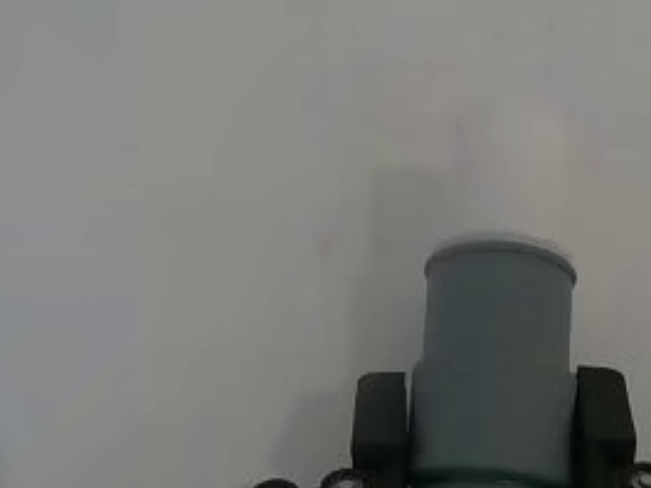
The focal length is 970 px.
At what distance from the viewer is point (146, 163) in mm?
222

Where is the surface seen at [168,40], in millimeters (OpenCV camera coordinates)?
(-35, -47, 233)

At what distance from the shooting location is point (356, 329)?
0.664 feet

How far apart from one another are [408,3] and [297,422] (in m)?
0.10

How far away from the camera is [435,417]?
15.5 centimetres

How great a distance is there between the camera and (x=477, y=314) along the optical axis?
0.16 m

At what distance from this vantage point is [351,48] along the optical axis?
0.23 m

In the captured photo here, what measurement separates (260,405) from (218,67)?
7.9cm

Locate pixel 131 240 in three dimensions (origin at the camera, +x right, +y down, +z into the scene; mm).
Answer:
(-41, -1, 216)

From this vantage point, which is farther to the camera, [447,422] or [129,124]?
[129,124]

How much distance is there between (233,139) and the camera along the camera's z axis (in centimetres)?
22.1

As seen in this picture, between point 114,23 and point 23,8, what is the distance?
24 millimetres

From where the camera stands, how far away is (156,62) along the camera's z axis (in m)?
0.23

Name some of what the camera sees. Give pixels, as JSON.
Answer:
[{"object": "white spigot", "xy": [511, 163]}]

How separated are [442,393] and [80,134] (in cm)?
11.3

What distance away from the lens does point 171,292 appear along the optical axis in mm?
211

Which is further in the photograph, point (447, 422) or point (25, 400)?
point (25, 400)

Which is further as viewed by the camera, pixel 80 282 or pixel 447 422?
pixel 80 282
